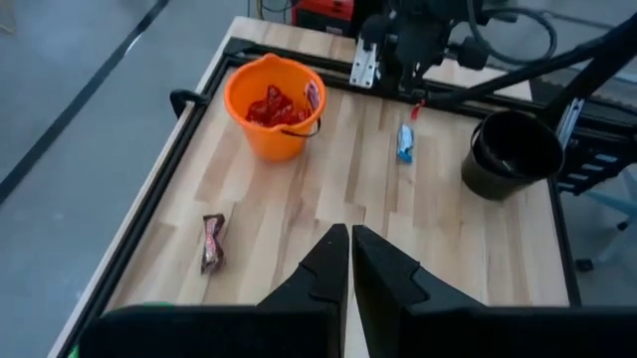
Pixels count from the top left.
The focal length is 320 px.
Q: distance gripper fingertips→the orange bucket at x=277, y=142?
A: 0.447 metres
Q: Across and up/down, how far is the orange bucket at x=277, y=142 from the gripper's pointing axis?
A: left by 0.086 metres, down by 0.067 metres
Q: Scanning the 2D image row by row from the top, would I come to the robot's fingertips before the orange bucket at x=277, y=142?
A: no
